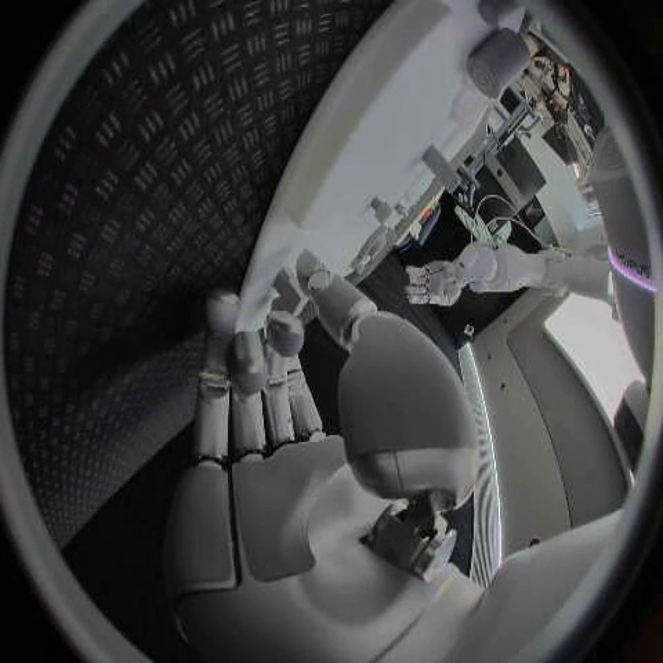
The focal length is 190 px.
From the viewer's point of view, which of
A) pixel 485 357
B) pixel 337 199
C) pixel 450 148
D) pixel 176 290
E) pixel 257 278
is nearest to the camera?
pixel 176 290

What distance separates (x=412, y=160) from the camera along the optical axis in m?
0.12

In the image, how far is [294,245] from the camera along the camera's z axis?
12.3 cm

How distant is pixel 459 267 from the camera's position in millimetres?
415

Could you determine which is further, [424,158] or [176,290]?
[424,158]

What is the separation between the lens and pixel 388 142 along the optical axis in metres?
0.07

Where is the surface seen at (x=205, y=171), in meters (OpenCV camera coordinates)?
(-0.039, -0.041, 0.044)

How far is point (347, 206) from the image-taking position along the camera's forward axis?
10.1cm

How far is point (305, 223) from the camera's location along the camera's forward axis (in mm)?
79

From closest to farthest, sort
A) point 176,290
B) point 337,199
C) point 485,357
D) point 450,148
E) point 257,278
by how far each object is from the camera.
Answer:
1. point 176,290
2. point 337,199
3. point 257,278
4. point 450,148
5. point 485,357

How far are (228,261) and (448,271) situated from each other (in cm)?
52.3

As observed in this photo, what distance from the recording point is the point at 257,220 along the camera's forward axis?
82mm

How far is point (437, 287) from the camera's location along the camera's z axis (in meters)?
0.44

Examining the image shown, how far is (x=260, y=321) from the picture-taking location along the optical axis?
0.569ft

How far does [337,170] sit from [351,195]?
0.100 ft

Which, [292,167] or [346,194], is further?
[346,194]

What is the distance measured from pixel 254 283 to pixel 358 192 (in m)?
0.08

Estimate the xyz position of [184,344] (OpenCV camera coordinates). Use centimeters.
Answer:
(-8.8, 0.7, 9.4)

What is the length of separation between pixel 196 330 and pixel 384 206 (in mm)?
146

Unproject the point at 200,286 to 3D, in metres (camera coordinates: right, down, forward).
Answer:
(-0.063, -0.018, 0.079)

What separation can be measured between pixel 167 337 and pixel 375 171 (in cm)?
13.8

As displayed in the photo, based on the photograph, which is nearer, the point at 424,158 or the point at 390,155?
the point at 390,155

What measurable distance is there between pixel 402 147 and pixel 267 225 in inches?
3.62
